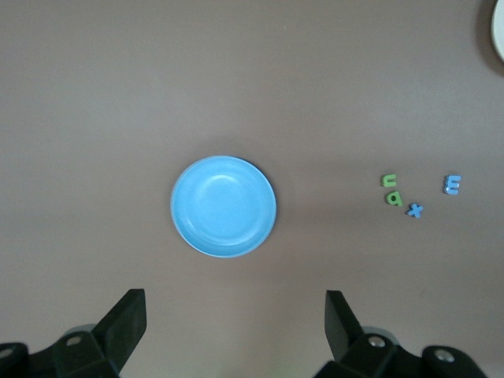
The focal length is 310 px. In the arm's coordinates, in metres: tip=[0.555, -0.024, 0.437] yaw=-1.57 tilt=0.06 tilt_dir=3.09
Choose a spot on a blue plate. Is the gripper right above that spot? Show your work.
Blue plate: at (223, 197)
Where the gripper would land: (250, 191)
Error right in the image ≈ -0.053 m
Error up in the image ≈ -0.011 m
Image right, in the arm's axes = (cos(yaw), sin(yaw)) = (cos(-1.57), sin(-1.57)) = (0.001, -1.000)
Image up, in the arm's axes = (-sin(yaw), cos(yaw)) = (1.000, 0.001)
Move = error right × image right + error up × image up = -0.053 × (0.001, -1.000) + (-0.011) × (1.000, 0.001) = (-0.011, 0.053) m
Goal = tip + move = (0.555, -0.024) + (-0.011, 0.053) = (0.544, 0.029) m
Length of the move = √((-0.011)² + 0.053²) = 0.054 m
Lined up (within 0.02 m)? 0.054 ≥ 0.02, so no
